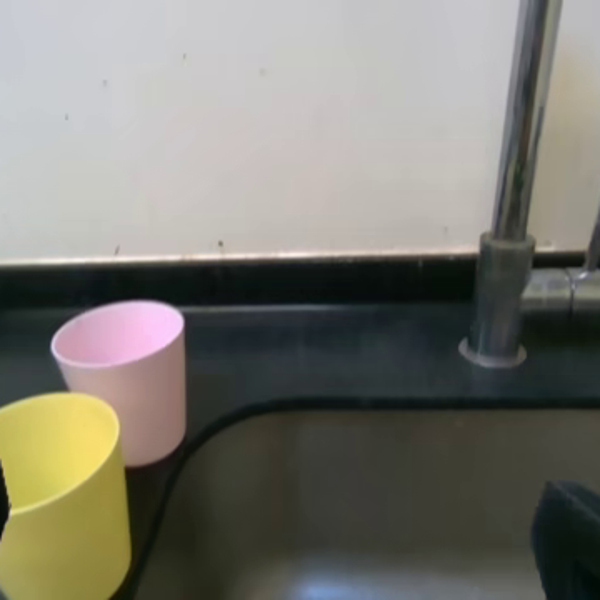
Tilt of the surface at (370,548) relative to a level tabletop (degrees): 82°
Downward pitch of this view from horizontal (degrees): 27°
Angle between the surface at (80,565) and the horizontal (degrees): 88°
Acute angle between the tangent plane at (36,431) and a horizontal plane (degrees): 71°
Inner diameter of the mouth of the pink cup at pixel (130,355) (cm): 6.7 cm
